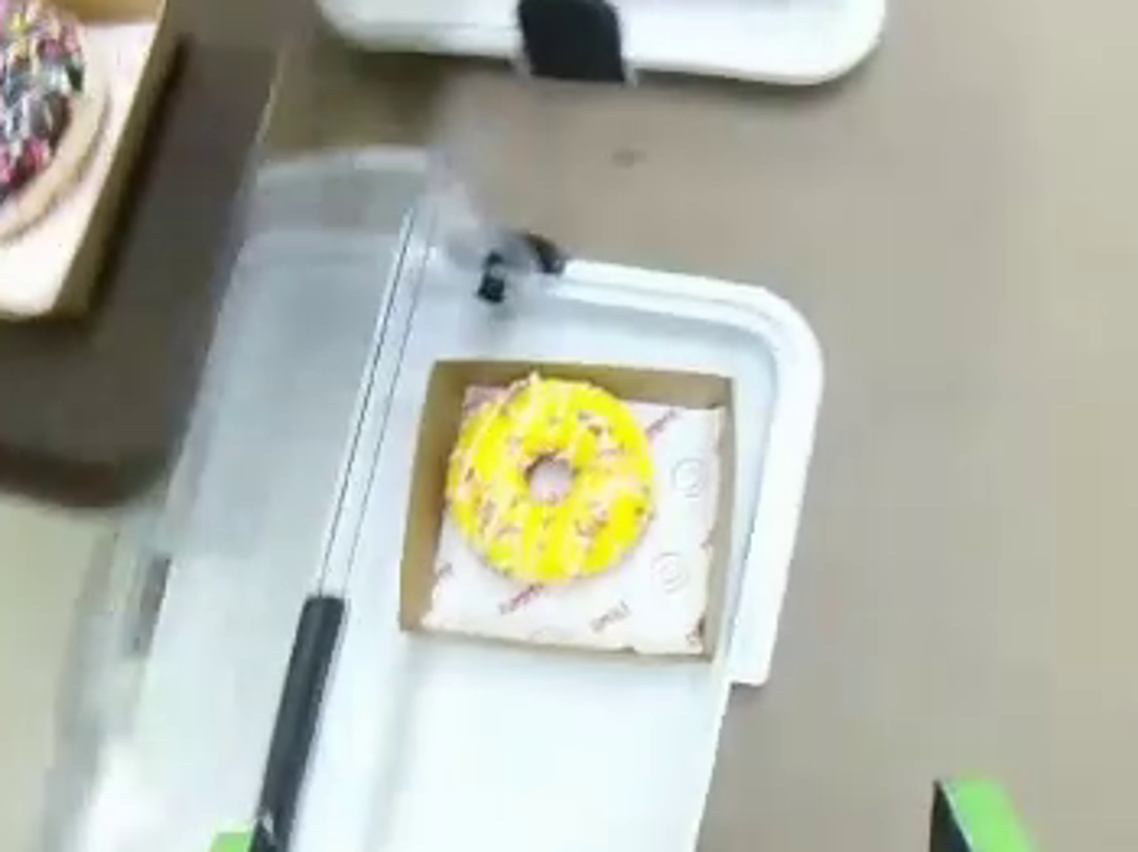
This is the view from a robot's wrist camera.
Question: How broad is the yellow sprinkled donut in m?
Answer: 0.09m

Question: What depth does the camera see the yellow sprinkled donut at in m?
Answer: 0.53m

